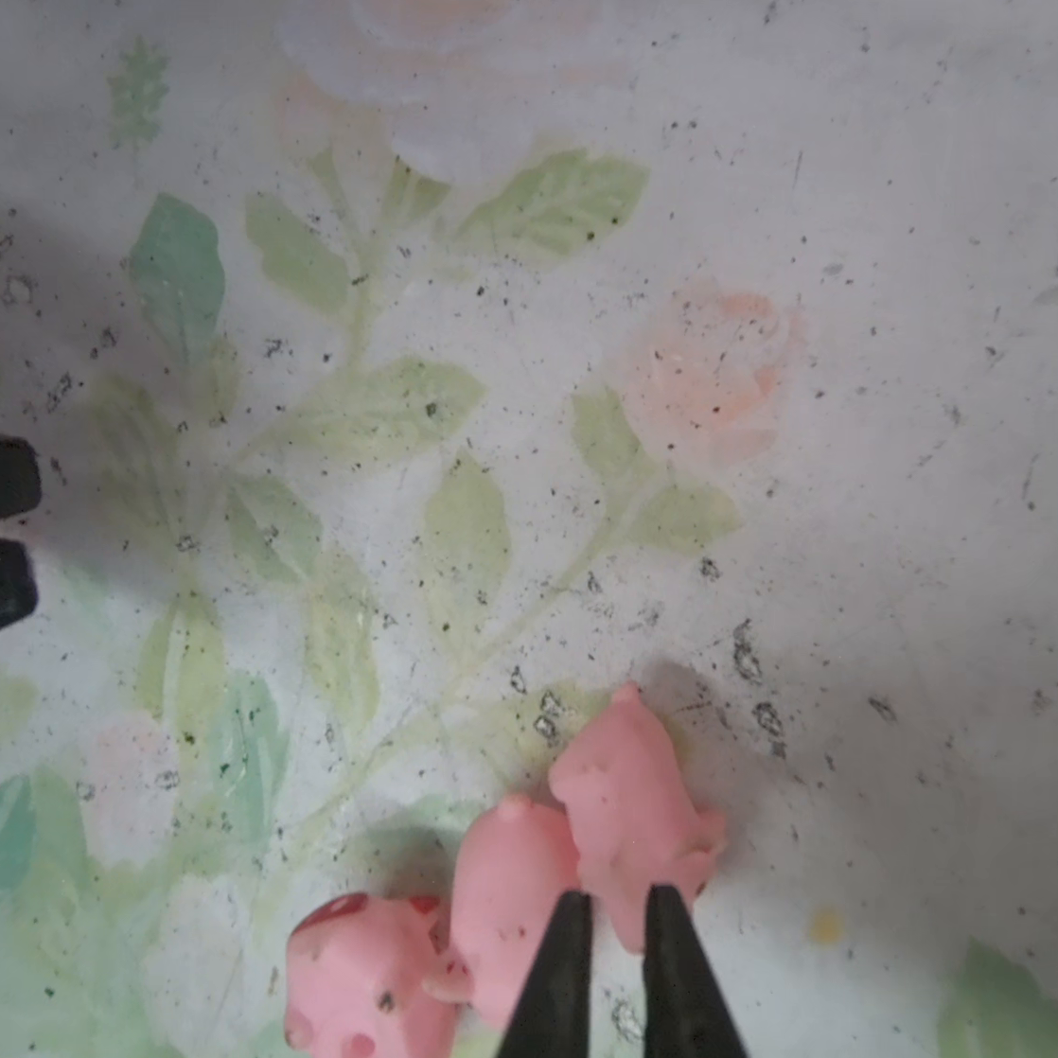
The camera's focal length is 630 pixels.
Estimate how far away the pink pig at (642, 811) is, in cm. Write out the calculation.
True size ≈ 2.5 cm
Edge pixels: (579, 854), (683, 785)
Size in the image = sqrt((683 - 579)^2 + (854 - 785)^2) = 125 px
Depth = focal length * true size / size in the image = 630 * 2.5 / 125 = 12.6 cm
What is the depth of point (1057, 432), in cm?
15.2
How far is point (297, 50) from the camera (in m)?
0.19
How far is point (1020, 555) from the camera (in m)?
0.15
